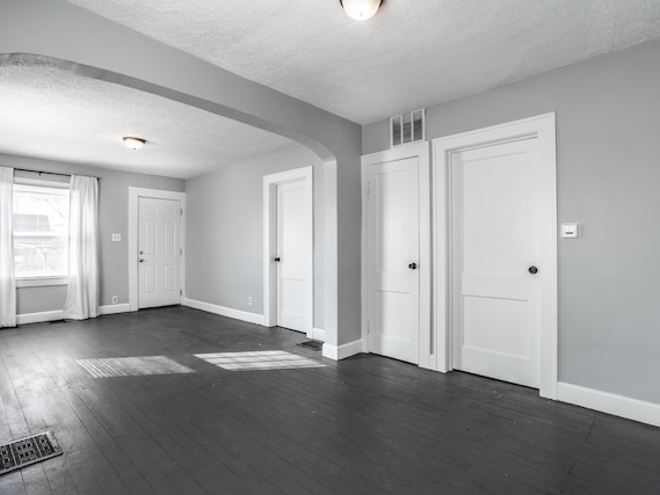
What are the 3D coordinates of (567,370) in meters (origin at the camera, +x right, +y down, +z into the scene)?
(1.84, 0.95, 2.75)

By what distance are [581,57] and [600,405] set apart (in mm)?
2549

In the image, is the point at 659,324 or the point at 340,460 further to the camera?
the point at 659,324

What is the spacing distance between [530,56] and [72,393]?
14.5ft

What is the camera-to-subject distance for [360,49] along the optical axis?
2.47m

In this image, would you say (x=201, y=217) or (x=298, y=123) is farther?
(x=201, y=217)

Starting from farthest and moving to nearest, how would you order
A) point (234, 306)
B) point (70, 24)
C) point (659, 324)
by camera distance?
point (234, 306), point (659, 324), point (70, 24)

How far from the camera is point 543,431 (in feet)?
7.62

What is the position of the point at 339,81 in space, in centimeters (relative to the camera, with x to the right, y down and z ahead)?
(8, -139, 296)

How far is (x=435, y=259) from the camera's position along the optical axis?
136 inches

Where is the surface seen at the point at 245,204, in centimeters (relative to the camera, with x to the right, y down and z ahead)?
(-137, -70, 575)

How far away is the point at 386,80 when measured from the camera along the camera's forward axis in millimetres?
2941

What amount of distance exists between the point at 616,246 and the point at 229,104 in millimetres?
3062

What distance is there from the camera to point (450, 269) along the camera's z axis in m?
3.42

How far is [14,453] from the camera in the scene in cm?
209

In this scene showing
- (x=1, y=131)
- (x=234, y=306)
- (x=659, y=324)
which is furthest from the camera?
(x=234, y=306)

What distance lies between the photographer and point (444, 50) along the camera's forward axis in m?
2.49

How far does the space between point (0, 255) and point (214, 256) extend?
2.96m

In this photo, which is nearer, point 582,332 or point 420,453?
point 420,453

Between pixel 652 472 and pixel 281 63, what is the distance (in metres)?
3.43

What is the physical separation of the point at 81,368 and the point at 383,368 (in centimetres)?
299

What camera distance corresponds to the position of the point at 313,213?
15.2 ft

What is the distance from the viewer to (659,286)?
239cm
